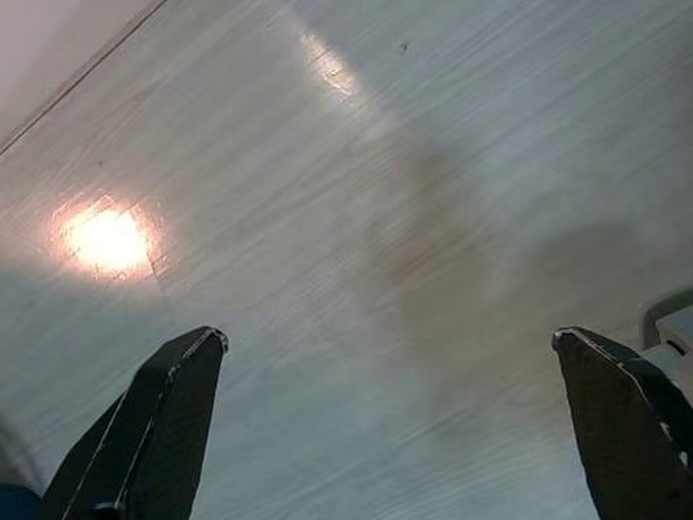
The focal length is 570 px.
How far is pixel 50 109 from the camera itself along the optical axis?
0.551 meters

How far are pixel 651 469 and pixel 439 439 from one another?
0.372 metres

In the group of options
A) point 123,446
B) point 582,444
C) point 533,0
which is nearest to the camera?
point 123,446

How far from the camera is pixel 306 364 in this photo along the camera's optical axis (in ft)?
1.531

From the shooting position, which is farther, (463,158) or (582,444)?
(463,158)

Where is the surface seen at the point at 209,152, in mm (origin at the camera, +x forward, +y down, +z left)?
(490, -93, 118)

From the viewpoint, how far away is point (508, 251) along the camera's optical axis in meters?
0.402

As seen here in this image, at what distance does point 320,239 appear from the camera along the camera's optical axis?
456 millimetres

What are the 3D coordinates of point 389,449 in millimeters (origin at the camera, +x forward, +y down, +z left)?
(446, 148, -34)

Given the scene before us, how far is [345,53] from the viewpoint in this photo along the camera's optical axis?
0.433 m

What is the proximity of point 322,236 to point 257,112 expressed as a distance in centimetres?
11.7

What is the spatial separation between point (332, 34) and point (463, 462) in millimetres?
340

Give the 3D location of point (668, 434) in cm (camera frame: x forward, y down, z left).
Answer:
(7.4, 2.3, -4.2)

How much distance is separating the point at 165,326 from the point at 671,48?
45.1cm

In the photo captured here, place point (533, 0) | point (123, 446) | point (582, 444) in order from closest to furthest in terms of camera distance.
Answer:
point (123, 446)
point (582, 444)
point (533, 0)

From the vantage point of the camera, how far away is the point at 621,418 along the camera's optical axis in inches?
3.41

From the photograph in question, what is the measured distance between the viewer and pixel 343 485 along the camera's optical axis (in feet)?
1.509

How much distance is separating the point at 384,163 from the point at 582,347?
33.8cm

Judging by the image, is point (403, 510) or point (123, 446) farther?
point (403, 510)

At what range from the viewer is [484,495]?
0.422 meters

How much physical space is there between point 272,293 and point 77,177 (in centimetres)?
23.8

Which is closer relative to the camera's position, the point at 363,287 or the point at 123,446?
the point at 123,446

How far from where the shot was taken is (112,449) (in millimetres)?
73
